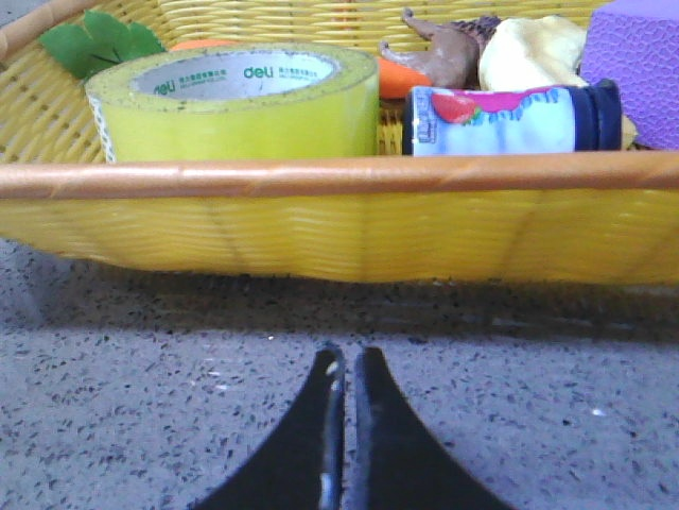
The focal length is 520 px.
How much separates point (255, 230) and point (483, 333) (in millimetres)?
85

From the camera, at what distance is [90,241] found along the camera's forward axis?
169 millimetres

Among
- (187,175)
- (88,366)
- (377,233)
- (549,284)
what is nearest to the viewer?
(187,175)

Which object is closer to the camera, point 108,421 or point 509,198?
point 509,198

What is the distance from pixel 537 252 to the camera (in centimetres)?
15.6

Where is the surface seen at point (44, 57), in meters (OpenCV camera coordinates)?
(-0.142, -0.088, 0.249)

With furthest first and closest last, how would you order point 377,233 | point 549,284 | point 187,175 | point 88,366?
1. point 549,284
2. point 88,366
3. point 377,233
4. point 187,175

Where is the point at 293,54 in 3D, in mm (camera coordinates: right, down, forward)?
(-23, -86, 237)

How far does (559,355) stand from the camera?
0.554 ft

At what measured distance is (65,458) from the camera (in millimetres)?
146

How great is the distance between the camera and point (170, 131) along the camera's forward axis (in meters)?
0.17

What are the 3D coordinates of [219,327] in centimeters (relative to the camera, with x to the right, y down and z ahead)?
(-4.4, 2.9, 18.3)

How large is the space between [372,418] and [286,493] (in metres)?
0.02

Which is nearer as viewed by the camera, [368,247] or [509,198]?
[509,198]

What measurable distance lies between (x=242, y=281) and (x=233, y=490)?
13.8 centimetres

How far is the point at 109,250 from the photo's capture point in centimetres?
17.5

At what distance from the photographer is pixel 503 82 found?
264 millimetres

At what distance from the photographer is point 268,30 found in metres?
0.36

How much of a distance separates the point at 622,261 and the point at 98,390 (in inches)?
6.55

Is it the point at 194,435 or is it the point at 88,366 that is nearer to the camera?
the point at 194,435

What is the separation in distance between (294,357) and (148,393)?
0.152ft

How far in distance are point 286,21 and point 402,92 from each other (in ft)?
0.39

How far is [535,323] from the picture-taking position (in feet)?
0.59
